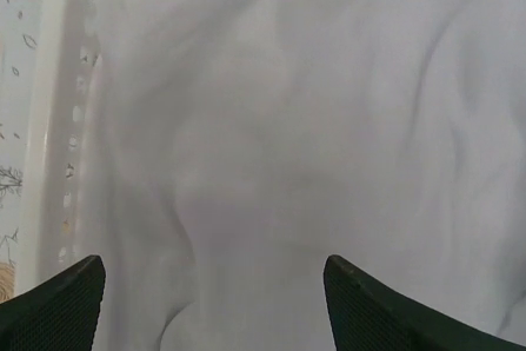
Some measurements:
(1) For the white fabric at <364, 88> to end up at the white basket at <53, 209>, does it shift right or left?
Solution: left
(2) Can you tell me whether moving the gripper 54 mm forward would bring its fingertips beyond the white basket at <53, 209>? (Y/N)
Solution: Y
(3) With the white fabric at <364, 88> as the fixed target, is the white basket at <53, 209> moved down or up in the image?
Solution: up
